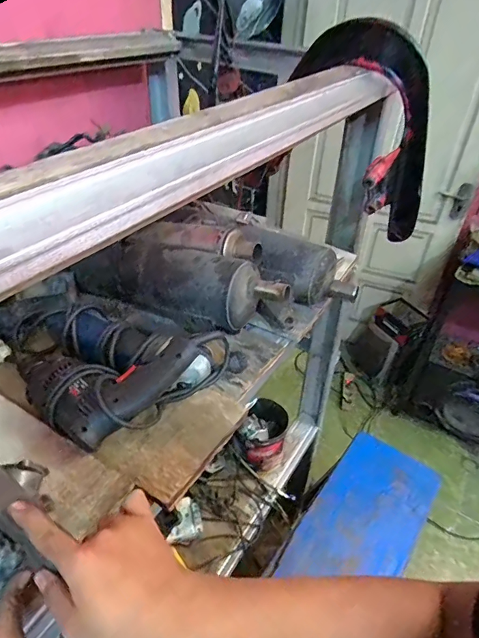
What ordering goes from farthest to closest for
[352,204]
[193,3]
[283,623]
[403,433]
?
[403,433] → [193,3] → [352,204] → [283,623]

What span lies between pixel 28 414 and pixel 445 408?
1659 mm

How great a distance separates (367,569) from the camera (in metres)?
1.00

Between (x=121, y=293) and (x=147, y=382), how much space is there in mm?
218

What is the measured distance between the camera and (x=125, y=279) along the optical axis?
70.4 centimetres

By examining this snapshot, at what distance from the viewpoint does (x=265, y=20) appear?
155.7cm

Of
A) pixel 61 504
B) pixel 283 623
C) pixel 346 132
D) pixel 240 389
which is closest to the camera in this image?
pixel 283 623

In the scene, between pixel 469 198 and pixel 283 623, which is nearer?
pixel 283 623

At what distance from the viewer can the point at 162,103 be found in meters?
1.05

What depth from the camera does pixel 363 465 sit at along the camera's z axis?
3.812ft

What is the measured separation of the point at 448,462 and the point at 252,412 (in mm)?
999

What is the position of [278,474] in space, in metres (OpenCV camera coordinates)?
(0.107, 0.425, 1.153)

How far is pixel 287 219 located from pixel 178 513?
1.50 meters

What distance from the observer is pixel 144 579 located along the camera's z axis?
0.33 metres

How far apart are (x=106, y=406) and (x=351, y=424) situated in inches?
59.93

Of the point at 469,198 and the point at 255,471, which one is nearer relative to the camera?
the point at 255,471

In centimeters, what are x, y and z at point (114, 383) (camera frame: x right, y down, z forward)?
(-16.4, 8.4, 55.2)

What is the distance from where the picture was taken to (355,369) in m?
2.05

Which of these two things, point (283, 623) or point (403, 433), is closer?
point (283, 623)

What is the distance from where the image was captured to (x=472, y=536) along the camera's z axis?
1487 mm

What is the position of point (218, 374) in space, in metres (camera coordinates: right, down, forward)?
(-0.031, 0.081, 0.615)

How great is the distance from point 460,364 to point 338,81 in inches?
57.14

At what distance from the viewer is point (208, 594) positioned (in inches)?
13.40
